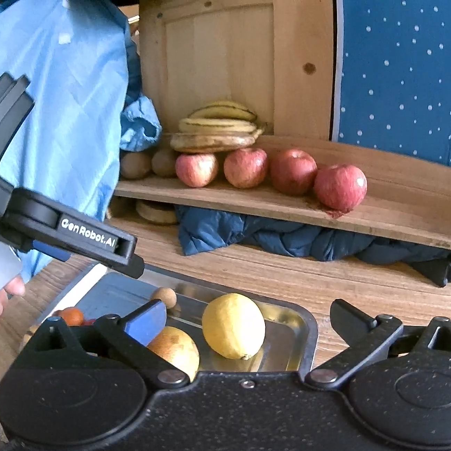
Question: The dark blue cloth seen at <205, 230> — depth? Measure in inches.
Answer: That's 14.2 in.

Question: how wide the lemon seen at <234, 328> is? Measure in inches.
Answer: Best guess: 2.2 in.

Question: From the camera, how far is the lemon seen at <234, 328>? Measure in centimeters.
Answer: Around 20.8 cm.

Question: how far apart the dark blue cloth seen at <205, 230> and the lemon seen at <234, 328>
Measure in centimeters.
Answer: That's roughly 18.0 cm.

